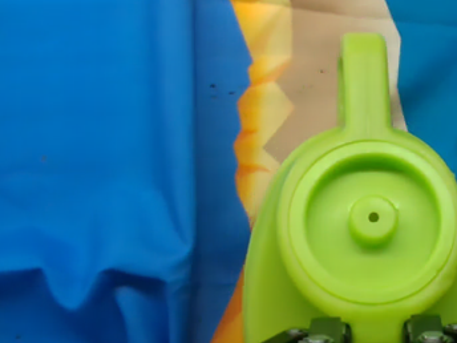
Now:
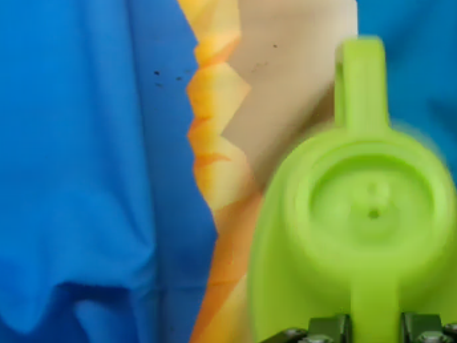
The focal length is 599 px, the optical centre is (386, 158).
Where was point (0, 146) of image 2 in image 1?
[66, 138]
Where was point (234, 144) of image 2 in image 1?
[274, 157]
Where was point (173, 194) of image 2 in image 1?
[214, 198]
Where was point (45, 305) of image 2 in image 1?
[91, 286]
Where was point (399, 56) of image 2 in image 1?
[434, 92]
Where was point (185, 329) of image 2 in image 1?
[211, 322]
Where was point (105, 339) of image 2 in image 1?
[140, 324]
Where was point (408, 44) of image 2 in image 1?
[444, 81]
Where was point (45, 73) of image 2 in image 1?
[114, 77]
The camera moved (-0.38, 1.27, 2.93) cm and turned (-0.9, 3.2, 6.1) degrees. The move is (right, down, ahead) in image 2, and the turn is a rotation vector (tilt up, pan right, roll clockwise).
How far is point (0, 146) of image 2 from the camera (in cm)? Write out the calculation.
Same point in image 1: (66, 138)
Lens distortion: small
Corrected for the turn = (66, 138) rotated by (0.9, -3.2, -6.1) degrees = (21, 165)
Shift in x = 21 - 0 = 21 px
Pixels from centre = 21 - 386 = -365 px
Depth = (focal length * move right - pixels from centre * move ahead) / shift = (599 * (-0.38) - (-365) * 2.93) / 21 = (-227.62 - (-1069.45)) / 21 = 841.83 / 21 = 40.1 cm
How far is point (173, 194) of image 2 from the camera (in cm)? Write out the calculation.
Same point in image 1: (214, 198)
Lens distortion: small
Corrected for the turn = (214, 198) rotated by (0.9, -3.2, -6.1) degrees = (182, 209)
Shift in y = 209 - 194 = 15 px
Pixels from centre = 209 - 158 = 51 px
Depth = (focal length * move down - pixels from centre * move ahead) / shift = (599 * 1.27 - 51 * 2.93) / 15 = (760.73 - 149.43) / 15 = 611.3 / 15 = 40.8 cm
